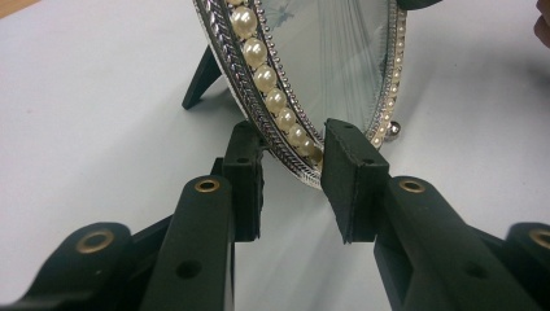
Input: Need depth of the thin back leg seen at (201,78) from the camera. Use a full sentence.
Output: The thin back leg seen at (201,78) is at a depth of 17.4 cm.
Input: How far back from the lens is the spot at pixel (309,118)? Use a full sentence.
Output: In camera coordinates, the spot at pixel (309,118) has a depth of 10.6 cm.
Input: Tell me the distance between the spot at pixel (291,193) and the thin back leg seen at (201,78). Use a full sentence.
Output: The real-world distance between the spot at pixel (291,193) and the thin back leg seen at (201,78) is approximately 9.0 cm.
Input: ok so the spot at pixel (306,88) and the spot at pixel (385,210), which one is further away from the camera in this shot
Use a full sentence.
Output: Of the pair the spot at pixel (306,88) and the spot at pixel (385,210), the one farther out is the spot at pixel (306,88).
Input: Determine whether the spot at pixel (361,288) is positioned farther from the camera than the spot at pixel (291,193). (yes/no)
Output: No
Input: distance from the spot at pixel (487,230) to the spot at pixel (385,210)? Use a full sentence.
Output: The actual distance between the spot at pixel (487,230) and the spot at pixel (385,210) is close to 10.4 cm.
